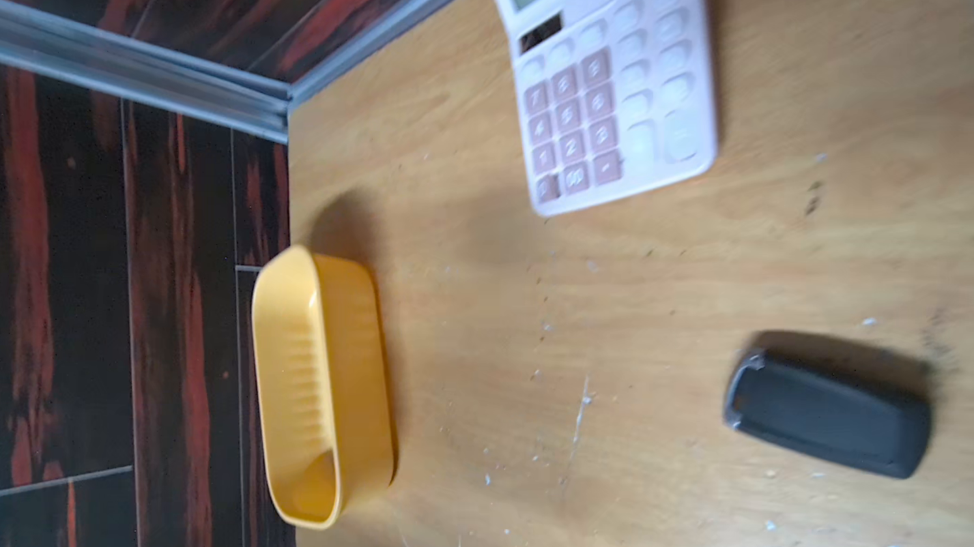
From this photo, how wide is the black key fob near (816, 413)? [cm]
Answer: ~3.4 centimeters.
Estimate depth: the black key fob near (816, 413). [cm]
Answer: ~19.7 centimeters.
